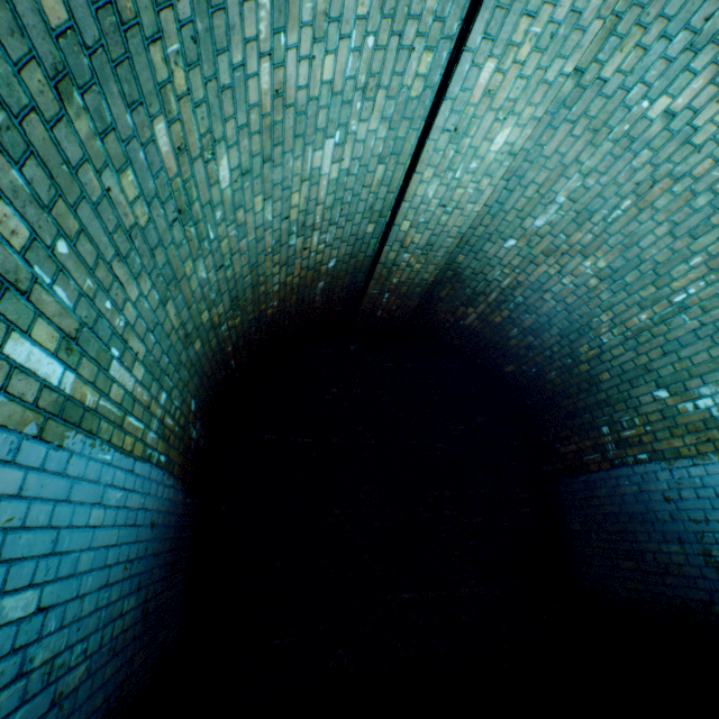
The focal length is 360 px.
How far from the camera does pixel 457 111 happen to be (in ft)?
8.86

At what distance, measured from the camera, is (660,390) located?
3.56m

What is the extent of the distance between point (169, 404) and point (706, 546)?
4.68 metres

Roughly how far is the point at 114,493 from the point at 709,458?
456 centimetres

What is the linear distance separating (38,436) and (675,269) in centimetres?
447

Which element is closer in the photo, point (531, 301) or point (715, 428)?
point (715, 428)

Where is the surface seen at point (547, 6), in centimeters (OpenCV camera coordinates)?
(113, -212, 215)

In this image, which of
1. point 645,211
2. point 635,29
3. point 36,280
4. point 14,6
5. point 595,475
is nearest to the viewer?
point 14,6

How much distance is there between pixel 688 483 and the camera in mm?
3344

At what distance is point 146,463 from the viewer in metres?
2.26

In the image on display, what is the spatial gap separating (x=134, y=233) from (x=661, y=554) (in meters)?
5.12

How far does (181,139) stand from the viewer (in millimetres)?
1733

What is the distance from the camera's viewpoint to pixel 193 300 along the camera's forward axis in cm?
255

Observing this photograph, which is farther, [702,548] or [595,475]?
[595,475]

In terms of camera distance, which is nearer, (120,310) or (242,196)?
(120,310)

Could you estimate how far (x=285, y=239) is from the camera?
3.29m

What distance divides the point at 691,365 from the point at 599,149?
2.10m

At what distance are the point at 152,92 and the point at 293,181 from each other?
1380 mm

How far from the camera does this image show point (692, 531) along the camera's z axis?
3.30 meters

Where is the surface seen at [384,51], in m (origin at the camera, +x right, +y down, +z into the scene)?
(0.16, -1.97, 2.29)

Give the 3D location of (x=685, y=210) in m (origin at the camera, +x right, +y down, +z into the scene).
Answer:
(2.65, -1.21, 2.91)

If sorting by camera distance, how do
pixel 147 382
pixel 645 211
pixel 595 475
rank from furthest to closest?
1. pixel 595 475
2. pixel 645 211
3. pixel 147 382

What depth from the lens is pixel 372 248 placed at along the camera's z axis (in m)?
4.18
